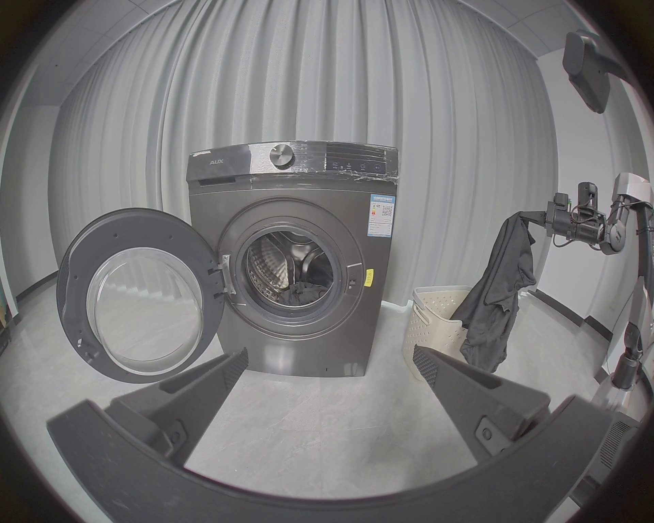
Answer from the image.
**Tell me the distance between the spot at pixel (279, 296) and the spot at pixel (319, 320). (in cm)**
It comes to 26.3 cm.

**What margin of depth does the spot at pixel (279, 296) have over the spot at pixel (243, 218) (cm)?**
Something like 28.9 cm.

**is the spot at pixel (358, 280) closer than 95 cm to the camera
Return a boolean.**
True

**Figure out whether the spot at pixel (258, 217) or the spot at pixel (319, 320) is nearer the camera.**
The spot at pixel (258, 217), by the look of it.

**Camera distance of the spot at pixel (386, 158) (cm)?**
Estimated at 40.1 cm.

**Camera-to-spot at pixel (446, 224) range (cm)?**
Roughly 100.1 cm from the viewpoint.

